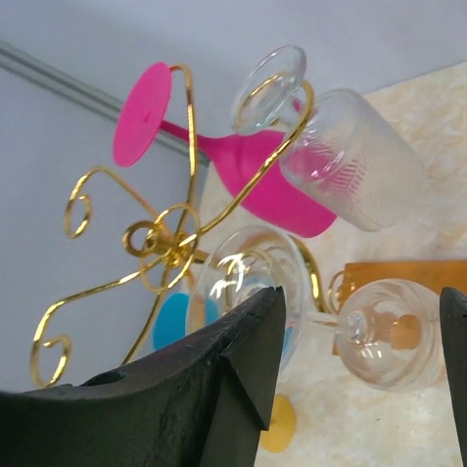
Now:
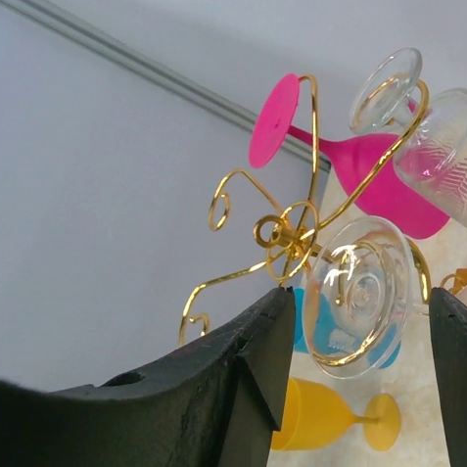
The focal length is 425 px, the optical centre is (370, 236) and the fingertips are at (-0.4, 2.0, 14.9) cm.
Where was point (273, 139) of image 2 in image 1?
[143, 135]
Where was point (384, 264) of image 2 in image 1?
[275, 272]
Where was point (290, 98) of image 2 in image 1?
[160, 90]
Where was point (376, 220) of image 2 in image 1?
[267, 227]
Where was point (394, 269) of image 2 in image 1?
[284, 273]
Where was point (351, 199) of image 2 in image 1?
[237, 201]
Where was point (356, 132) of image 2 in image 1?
[239, 131]
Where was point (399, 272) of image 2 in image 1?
[290, 276]
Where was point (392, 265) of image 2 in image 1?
[281, 269]
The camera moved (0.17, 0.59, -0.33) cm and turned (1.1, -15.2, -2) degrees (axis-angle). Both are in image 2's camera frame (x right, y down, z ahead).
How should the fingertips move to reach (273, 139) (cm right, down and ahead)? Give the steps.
Match in image 1: (143, 135)
Lens distortion: small
Without the rotation = (143, 135) rotated by (-1.1, 15.2, 2) degrees = (276, 147)
Shift in y = 147 − 139 = 8 px, too small to triangulate
Estimated depth ≈ 30.4 cm
Right of the camera = (x − centre x) × depth ÷ focal length = (273 − 370) × 30.4 ÷ 425 = -6.9 cm
Down from the camera = (y − centre y) × depth ÷ focal length = (139 − 236) × 30.4 ÷ 425 = -6.9 cm
Offset = (right, down, depth) − fingertips = (-6.9, -6.9, 30.4) − (-0.4, 2.0, 14.9) = (-6.5, -8.9, 15.5) cm
Is that point where the fingertips would close? no
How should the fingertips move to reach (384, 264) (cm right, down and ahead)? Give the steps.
Match in image 1: (275, 272)
Lens distortion: small
Without the rotation = (275, 272) rotated by (-1.1, 15.2, 2) degrees = (388, 278)
Shift in y = 278 − 264 = 14 px
Pixels from centre = 278 − 236 = 42 px
Depth = (focal length × move down − pixels from centre × move ahead) ÷ shift = (425 × 0.59 − 42 × (-0.33)) ÷ 14 = (250.75 − (-13.86)) ÷ 14 = 264.61 ÷ 14 = 18.9 cm
Right of the camera = (x − centre x) × depth ÷ focal length = (384 − 370) × 18.9 ÷ 425 = 0.6 cm
Down from the camera = (y − centre y) × depth ÷ focal length = (264 − 236) × 18.9 ÷ 425 = 1.2 cm
Offset = (right, down, depth) − fingertips = (0.6, 1.2, 18.9) − (-0.4, 2.0, 14.9) = (1.0, -0.8, 4.0) cm
Is that point where the fingertips would close? no
